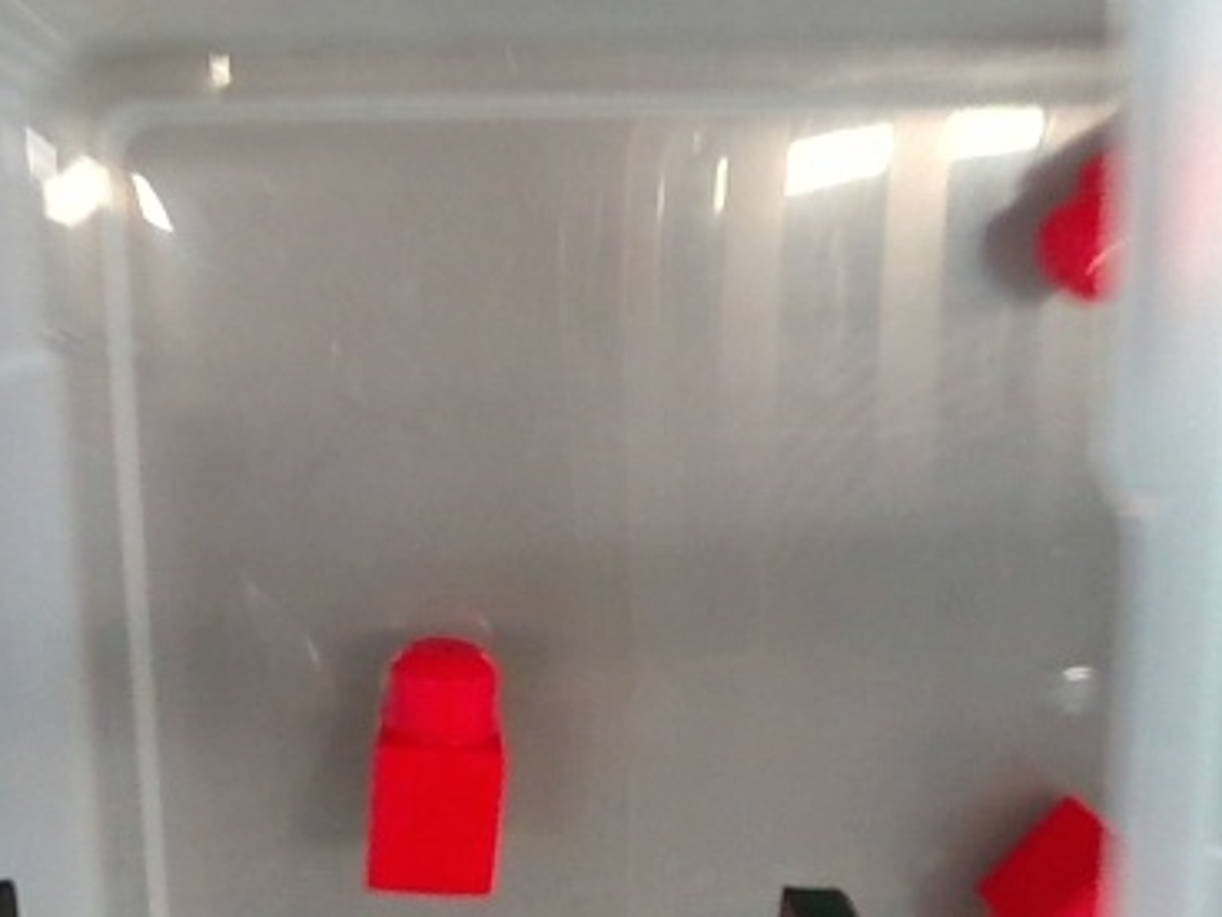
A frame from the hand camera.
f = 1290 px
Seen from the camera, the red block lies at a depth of 0.302 meters.
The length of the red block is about 0.061 meters.
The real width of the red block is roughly 0.031 meters.
